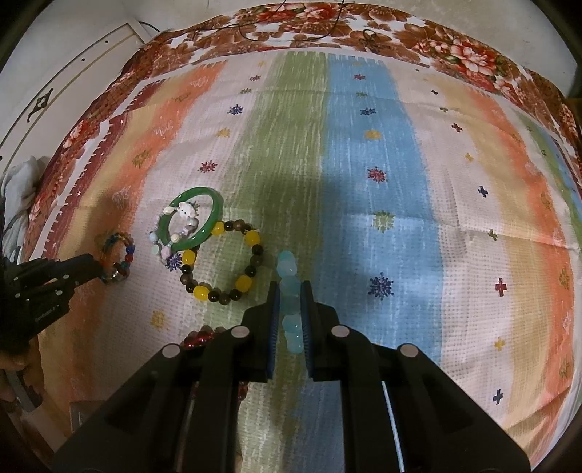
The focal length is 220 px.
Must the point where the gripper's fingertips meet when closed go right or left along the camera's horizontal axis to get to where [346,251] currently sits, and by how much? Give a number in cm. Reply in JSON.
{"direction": "right", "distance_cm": 4.5}

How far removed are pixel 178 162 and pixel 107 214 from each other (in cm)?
13.0

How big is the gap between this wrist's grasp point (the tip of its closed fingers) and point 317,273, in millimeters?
55

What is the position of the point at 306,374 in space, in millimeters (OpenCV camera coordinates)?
(12, 105, 146)

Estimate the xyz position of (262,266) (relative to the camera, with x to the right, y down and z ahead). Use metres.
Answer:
(-0.024, 0.026, 0.187)

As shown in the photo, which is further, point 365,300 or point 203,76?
point 203,76

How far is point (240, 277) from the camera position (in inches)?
6.99

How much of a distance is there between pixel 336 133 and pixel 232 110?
0.16 meters

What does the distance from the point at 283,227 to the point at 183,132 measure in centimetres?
22.7

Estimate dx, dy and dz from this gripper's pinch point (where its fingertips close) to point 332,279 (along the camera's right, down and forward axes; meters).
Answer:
(0.032, -0.001, 0.047)

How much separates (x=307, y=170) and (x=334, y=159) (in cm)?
3.4

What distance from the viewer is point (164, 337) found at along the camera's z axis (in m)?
0.16

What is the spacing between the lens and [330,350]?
0.238 feet

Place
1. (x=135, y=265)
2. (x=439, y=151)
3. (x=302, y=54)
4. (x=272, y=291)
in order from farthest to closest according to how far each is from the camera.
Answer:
(x=302, y=54)
(x=439, y=151)
(x=135, y=265)
(x=272, y=291)

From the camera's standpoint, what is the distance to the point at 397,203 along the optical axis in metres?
0.20

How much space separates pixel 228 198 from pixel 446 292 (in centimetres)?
22.8

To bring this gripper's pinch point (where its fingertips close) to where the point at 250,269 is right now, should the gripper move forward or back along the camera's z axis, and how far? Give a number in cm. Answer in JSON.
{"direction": "forward", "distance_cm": 5.0}

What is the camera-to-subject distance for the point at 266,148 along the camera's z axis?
246 mm

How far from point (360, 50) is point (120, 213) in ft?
1.87

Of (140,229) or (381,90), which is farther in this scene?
(381,90)

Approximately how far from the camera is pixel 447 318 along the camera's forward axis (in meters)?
0.15

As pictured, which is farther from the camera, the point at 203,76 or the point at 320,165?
the point at 203,76

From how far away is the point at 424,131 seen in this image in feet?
0.78

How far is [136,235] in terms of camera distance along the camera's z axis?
0.696 feet

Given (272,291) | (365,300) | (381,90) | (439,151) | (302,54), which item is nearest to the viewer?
(272,291)

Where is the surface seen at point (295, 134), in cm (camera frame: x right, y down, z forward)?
(0.5, -12.2, 25.1)

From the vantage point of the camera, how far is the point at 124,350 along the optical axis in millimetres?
156
